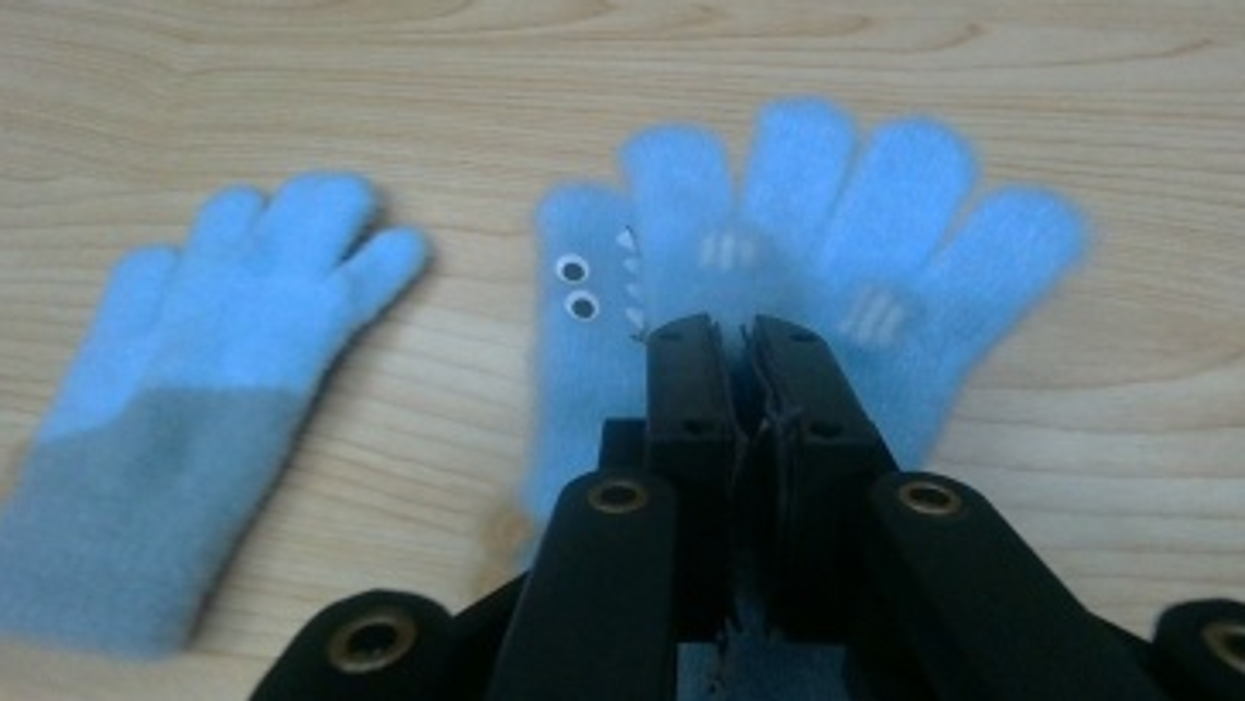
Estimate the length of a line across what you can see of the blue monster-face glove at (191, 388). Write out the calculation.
True span ≈ 12.6 cm
Endpoints: (33, 638), (326, 176)
Apparent span = √((326 - 33)² + (638 - 176)²) = 547 px
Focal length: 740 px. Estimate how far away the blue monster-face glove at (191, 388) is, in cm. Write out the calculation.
Depth = focal length · true span / apparent span = 740 · 12.6 / 547 = 17.0 cm
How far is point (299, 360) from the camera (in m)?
0.180
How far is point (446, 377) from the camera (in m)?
0.187
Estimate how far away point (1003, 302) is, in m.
0.178
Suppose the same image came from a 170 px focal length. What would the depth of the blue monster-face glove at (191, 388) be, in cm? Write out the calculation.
Depth = focal length · true span / apparent span = 170 · 12.6 / 547 = 3.9 cm
